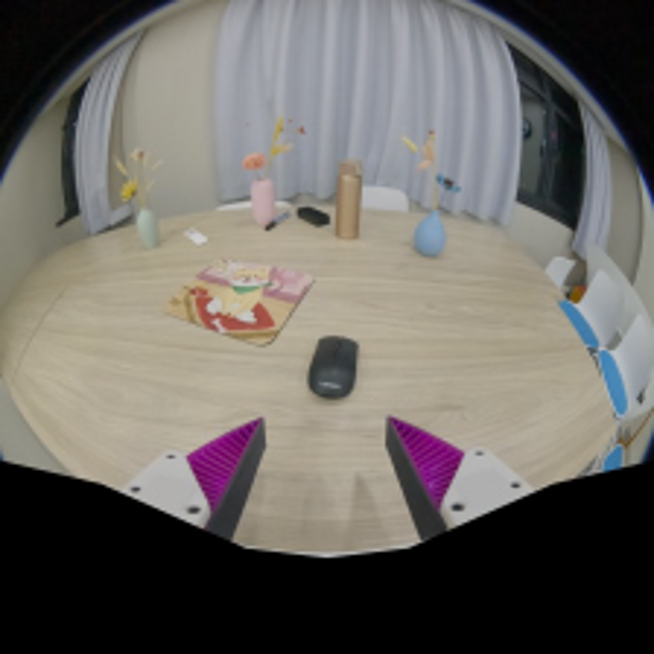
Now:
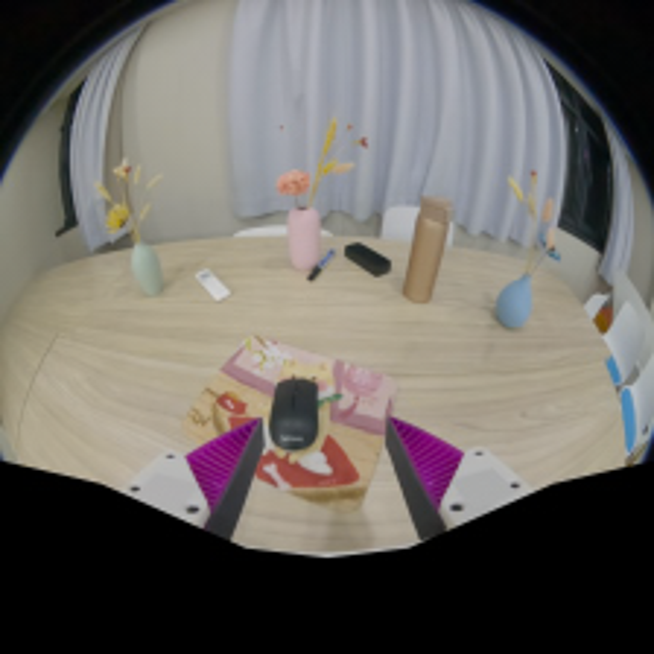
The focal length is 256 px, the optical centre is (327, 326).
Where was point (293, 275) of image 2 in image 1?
[255, 228]
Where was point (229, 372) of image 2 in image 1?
[200, 277]
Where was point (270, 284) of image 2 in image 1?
[237, 234]
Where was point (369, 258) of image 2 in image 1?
[314, 216]
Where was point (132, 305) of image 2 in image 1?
[135, 255]
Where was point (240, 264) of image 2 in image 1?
[218, 225]
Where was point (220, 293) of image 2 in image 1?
[201, 240]
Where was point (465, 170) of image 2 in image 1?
[417, 152]
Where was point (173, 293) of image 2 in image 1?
[166, 244]
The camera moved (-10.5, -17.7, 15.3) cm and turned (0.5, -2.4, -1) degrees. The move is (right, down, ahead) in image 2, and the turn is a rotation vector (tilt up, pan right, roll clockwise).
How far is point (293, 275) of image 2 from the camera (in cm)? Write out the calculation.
In image 1: (255, 228)
Lens distortion: too large to triangulate
Depth ≈ 56.9 cm
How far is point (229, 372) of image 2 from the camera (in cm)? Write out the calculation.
In image 1: (200, 277)
Lens distortion: too large to triangulate
Depth ≈ 36.4 cm
